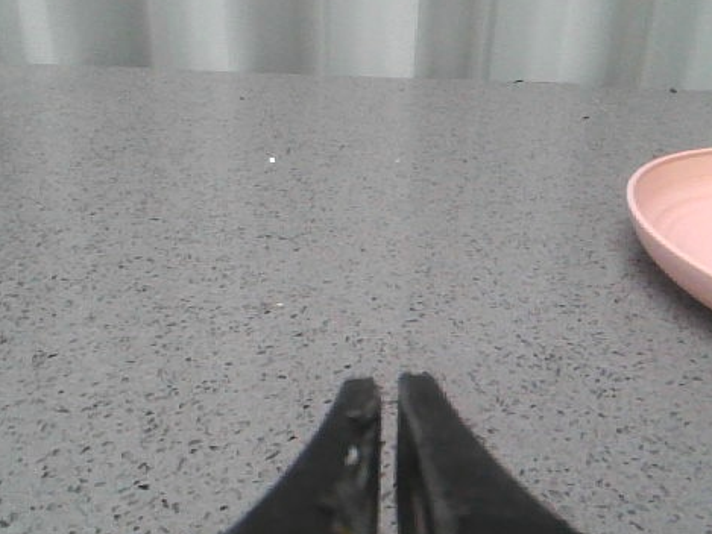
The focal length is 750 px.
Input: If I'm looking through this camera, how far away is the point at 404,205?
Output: 38.5 cm from the camera.
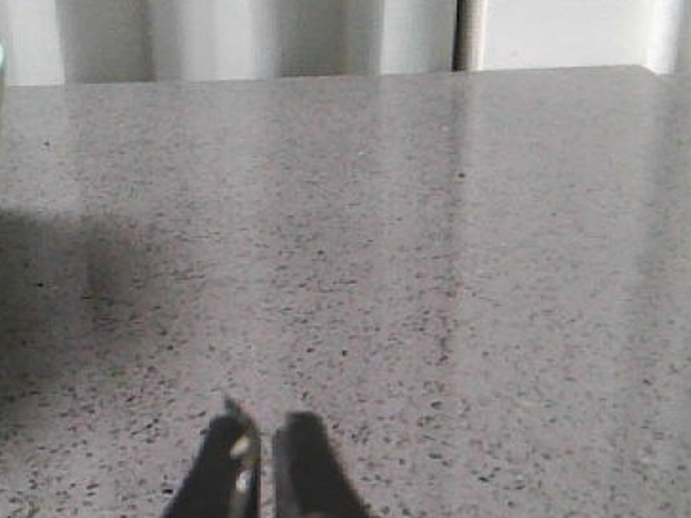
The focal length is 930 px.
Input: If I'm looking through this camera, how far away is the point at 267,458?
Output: 22.9 cm from the camera.
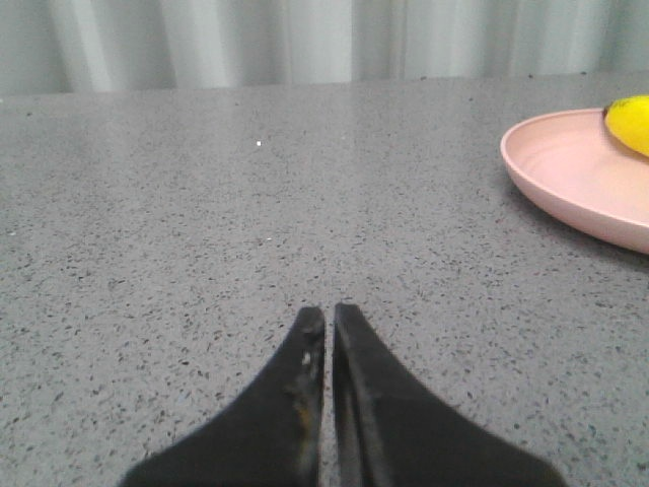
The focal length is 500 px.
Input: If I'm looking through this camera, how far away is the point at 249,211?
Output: 32.4 cm from the camera.
